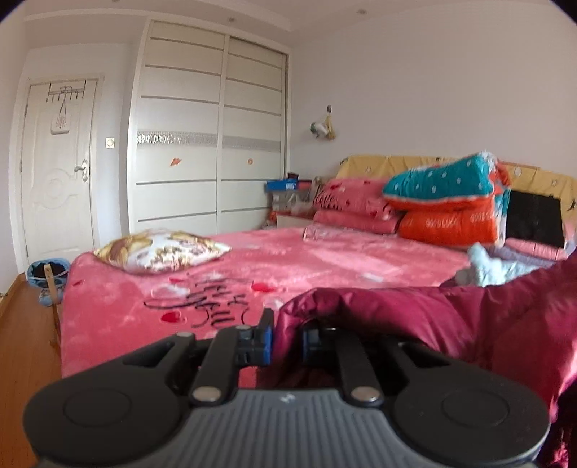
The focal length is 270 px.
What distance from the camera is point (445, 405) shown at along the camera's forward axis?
0.05m

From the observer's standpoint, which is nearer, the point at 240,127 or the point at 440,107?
the point at 440,107

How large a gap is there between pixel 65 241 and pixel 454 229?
2953mm

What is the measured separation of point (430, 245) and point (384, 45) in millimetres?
1792

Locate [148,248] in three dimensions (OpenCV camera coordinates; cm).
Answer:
(-40.1, -0.9, 70.6)

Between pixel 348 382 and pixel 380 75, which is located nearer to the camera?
pixel 348 382

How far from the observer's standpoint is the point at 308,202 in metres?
2.32

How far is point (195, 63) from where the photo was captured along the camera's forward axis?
1.98 meters

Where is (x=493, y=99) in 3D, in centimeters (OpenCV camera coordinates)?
(137.8, -101.4, 115.9)

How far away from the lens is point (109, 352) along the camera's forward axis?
35.3cm

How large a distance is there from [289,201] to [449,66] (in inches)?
73.58

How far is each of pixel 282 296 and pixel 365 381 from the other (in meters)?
0.58

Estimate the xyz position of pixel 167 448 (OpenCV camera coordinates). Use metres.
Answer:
(-0.024, 0.040, 0.039)

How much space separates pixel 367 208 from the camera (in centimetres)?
153.3

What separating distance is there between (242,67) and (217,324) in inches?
107.57

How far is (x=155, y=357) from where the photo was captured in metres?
0.08

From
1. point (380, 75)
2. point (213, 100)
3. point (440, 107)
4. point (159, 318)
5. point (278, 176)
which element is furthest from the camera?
point (278, 176)

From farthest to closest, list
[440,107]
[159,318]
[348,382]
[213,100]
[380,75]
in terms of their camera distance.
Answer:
1. [213,100]
2. [380,75]
3. [440,107]
4. [159,318]
5. [348,382]

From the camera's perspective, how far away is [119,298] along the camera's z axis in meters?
0.55

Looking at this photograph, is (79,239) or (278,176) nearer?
(79,239)

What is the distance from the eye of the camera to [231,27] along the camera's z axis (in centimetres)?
200.3

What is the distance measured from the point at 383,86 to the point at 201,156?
1707 millimetres

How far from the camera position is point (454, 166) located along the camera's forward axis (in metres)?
1.03
